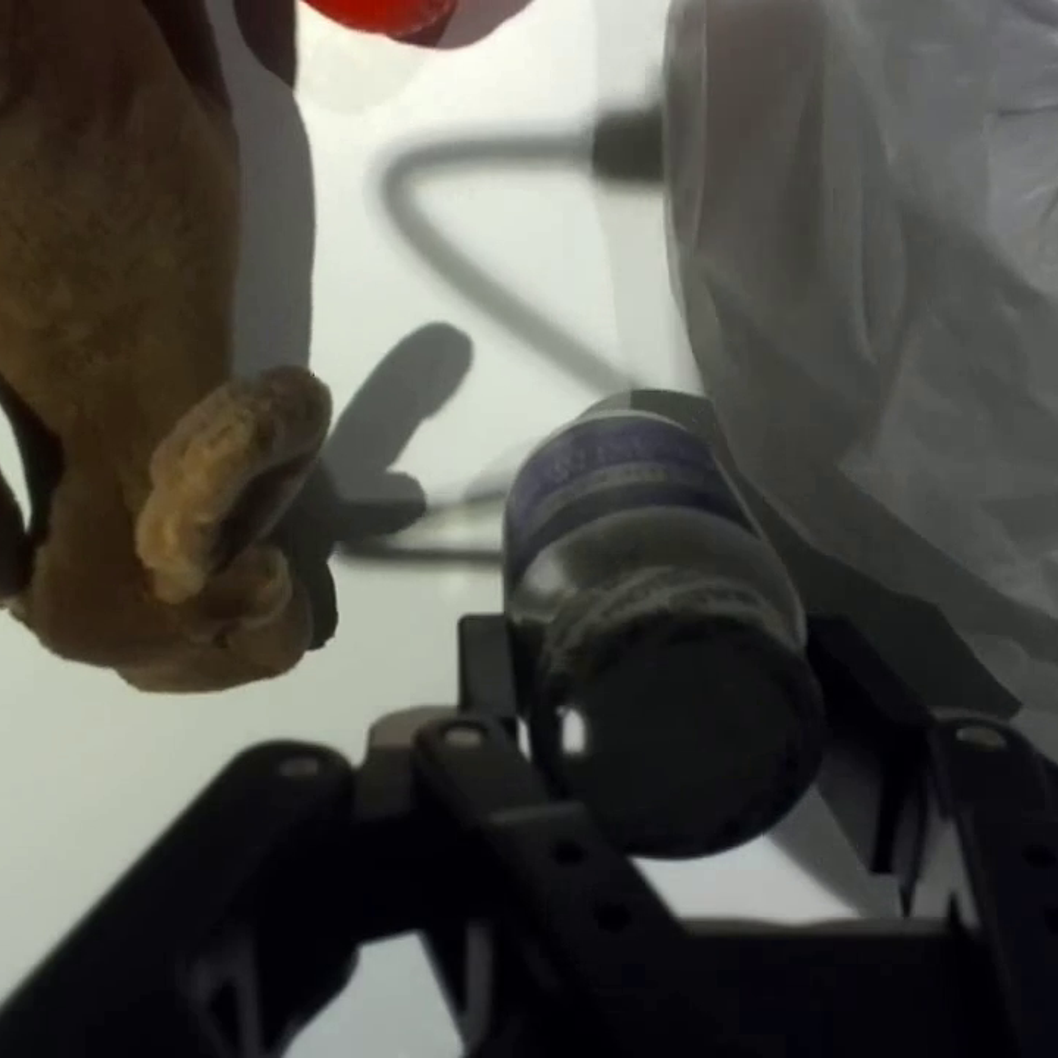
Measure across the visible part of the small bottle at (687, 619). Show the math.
Real span ≈ 4.1 cm
Opposite edges: (521, 655), (797, 597)
Apparent span = √((797 − 521)² + (655 − 597)²) = 282 px
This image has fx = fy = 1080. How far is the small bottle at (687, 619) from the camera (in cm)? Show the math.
Depth = focal length × real span ÷ apparent span = 1080 × 4.1 ÷ 282 = 15.7 cm
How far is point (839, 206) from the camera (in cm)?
21.0
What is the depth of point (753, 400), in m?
0.233
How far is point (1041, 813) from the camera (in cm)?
10.4
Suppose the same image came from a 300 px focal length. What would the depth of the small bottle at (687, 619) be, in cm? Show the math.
Depth = focal length × real span ÷ apparent span = 300 × 4.1 ÷ 282 = 4.4 cm
